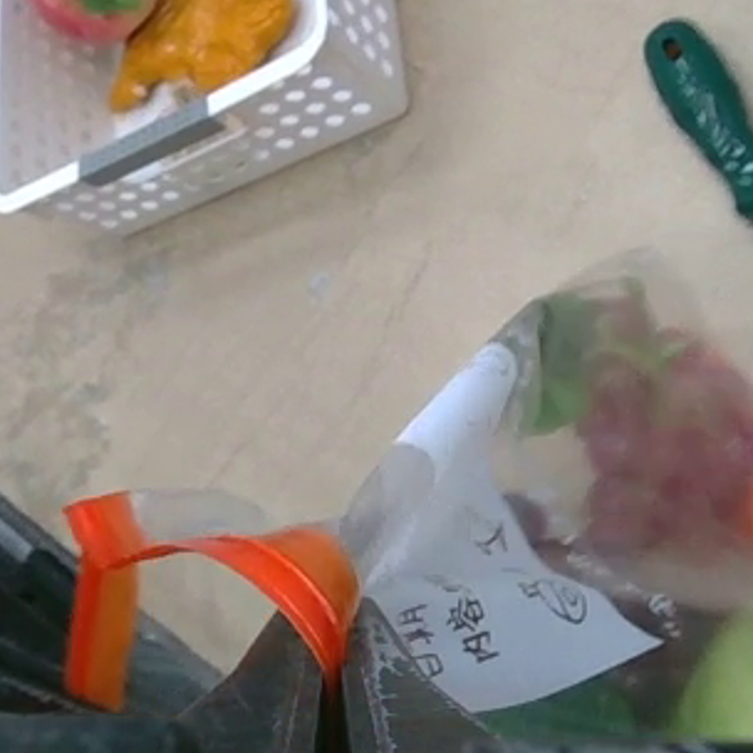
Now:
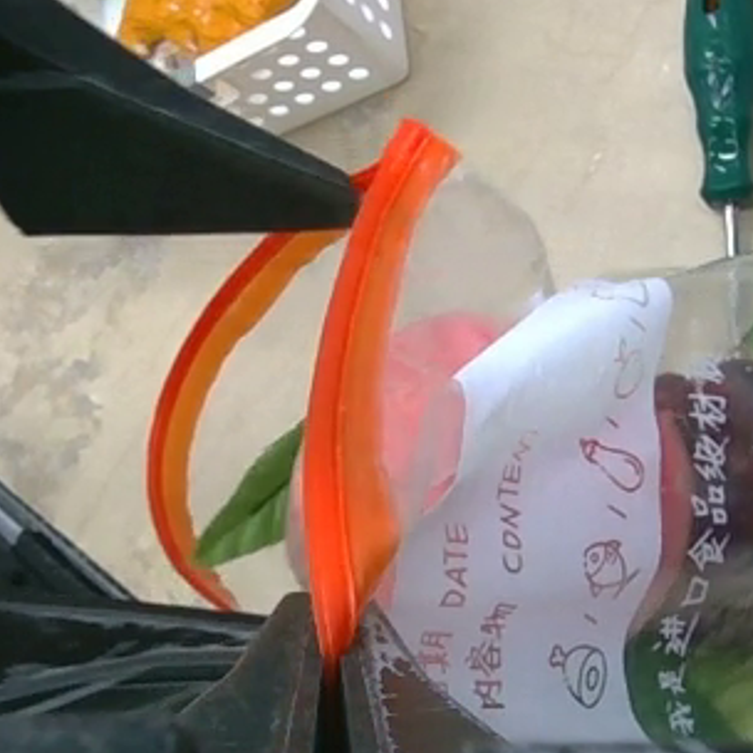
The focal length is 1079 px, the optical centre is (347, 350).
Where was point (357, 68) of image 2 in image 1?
[360, 103]
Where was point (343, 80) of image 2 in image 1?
[346, 114]
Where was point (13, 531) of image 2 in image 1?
[23, 550]
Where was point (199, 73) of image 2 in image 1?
[210, 107]
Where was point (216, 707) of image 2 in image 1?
on the gripper
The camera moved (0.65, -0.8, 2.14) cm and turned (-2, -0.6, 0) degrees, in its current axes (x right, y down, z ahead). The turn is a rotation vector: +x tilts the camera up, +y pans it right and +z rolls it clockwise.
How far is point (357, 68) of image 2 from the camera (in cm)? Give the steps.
Same point in image 1: (360, 103)
Lens distortion: small
With the camera's turn undone = (360, 103) rotated by (2, 0.6, 0) degrees = (371, 63)
Disparity in x = 371 − 357 = 14 px
Pixels from centre = 371 − 347 = 24 px
Depth = (focal length × move right − pixels from centre × move ahead) ÷ disparity = (1079 × 0.65 − 24 × 2.14) ÷ 14 = (701.35 − 51.36) ÷ 14 = 649.99 ÷ 14 = 46.4 cm
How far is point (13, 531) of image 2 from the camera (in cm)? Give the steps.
Same point in image 1: (23, 550)
Lens distortion: small
With the camera's turn undone = (23, 550) rotated by (2, 0.6, 0) degrees = (37, 511)
Disparity in x = 37 − 13 = 24 px
Pixels from centre = 37 − 347 = -310 px
Depth = (focal length × move right − pixels from centre × move ahead) ÷ disparity = (1079 × 0.65 − (-310) × 2.14) ÷ 24 = (701.35 − (-663.4)) ÷ 24 = 1364.75 ÷ 24 = 56.9 cm
